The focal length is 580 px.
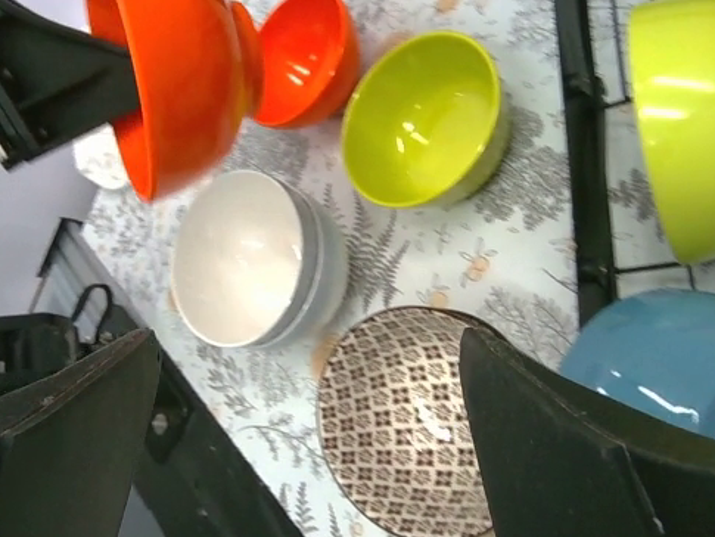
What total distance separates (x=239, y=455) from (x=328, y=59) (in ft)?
1.062

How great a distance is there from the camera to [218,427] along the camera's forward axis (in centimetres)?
49.3

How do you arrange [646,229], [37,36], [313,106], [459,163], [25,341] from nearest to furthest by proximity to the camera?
[37,36], [646,229], [459,163], [313,106], [25,341]

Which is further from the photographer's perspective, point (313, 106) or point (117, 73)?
point (313, 106)

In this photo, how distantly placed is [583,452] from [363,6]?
18.38 inches

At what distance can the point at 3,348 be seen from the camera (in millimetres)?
463

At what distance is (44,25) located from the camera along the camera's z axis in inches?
10.05

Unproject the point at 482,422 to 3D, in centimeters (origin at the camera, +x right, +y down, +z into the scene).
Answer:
(2.8, 3.5, 13.2)

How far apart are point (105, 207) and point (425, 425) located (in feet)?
1.772

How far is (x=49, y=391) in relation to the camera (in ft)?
0.315

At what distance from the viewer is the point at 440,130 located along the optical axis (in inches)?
15.65

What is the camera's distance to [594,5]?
0.355m

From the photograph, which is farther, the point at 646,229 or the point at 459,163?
the point at 459,163

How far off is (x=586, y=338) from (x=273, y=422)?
29.1 centimetres

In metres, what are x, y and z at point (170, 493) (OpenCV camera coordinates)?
(-0.171, 0.206, 0.515)

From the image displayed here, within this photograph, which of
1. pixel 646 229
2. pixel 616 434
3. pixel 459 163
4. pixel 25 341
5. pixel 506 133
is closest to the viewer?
pixel 616 434

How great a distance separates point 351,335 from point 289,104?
224 mm

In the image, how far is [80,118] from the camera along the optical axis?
0.903ft

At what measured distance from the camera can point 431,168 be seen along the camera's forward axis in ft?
1.298

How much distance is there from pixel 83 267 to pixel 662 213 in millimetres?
676

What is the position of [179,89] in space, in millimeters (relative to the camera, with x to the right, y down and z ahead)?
(-67, -67, 212)

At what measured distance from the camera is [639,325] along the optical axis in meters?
0.217

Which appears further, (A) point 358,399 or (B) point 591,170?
(A) point 358,399
